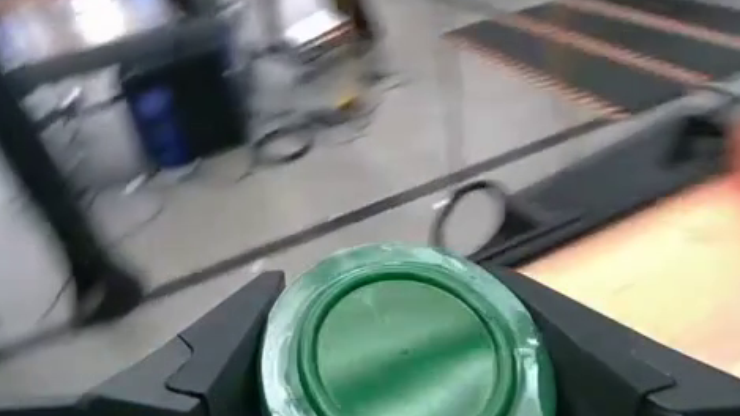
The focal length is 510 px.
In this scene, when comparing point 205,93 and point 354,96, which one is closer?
point 205,93

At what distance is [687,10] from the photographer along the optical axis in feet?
10.94

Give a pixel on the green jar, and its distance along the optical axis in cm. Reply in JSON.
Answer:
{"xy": [406, 366], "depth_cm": 7.6}

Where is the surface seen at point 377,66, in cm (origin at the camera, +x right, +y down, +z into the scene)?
(3.9, -84.0, 305.7)

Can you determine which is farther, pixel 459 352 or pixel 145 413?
pixel 459 352

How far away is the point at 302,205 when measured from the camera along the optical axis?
2020 millimetres

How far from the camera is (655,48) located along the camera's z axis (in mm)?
2937

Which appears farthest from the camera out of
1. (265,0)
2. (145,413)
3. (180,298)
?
(265,0)

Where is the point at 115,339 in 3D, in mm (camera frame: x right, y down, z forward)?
(-781, 405, 1508)

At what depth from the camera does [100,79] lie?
2551 mm

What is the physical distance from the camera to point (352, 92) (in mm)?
2757

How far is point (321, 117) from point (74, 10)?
135.1cm

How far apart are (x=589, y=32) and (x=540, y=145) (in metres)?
1.39

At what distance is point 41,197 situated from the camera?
136.0cm

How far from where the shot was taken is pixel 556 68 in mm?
2838

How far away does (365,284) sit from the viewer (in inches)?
3.32

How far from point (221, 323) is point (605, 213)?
1.672 ft

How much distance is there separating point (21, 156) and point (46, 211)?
0.585 feet
